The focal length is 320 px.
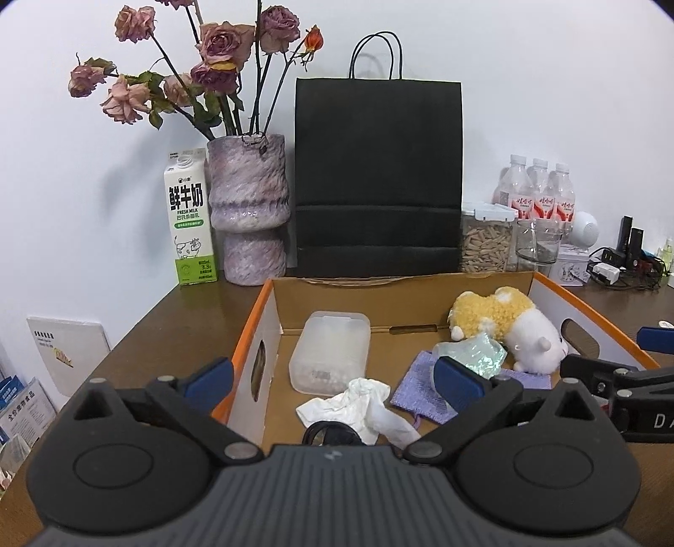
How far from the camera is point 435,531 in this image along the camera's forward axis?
37 mm

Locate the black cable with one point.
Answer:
(330, 434)

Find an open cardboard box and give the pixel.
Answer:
[253,332]

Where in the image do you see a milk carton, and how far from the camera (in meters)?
[190,218], 0.485 meters

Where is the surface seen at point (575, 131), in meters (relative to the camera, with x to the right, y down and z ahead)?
(0.540, -0.337, 0.489)

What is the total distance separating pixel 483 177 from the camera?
1.793 feet

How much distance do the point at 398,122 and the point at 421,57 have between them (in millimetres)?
201

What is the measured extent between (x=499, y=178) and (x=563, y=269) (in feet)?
0.726

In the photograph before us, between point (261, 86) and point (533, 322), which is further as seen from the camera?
point (261, 86)

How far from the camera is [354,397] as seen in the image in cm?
23.2

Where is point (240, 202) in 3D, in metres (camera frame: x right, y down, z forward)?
(-0.140, -0.118, 0.443)

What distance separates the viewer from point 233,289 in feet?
1.644

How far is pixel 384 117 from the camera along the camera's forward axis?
16.37 inches

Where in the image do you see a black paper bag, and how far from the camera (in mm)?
(376, 176), 447 mm

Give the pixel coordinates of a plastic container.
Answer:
(332, 353)

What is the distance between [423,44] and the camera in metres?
0.451

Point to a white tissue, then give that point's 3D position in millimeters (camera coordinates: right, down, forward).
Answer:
[362, 400], at (21, 91, 228)

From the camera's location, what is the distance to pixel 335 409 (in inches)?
9.01

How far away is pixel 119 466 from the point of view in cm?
4.4

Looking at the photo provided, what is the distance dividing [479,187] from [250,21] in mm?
559

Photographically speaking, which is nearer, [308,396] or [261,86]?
[308,396]

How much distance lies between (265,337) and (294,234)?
11.46 inches

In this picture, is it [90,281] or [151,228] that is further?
[90,281]
